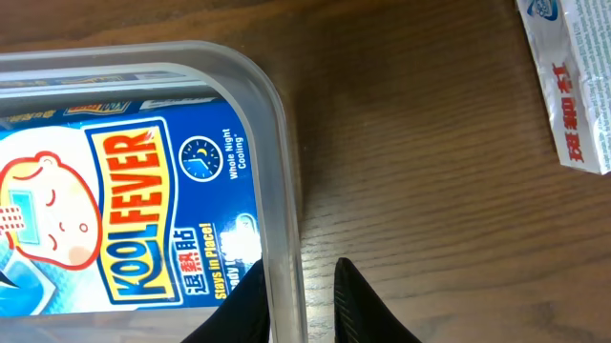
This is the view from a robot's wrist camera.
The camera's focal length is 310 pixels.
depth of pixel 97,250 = 16 centimetres.
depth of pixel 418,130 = 16 centimetres.
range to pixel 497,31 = 15 centimetres.
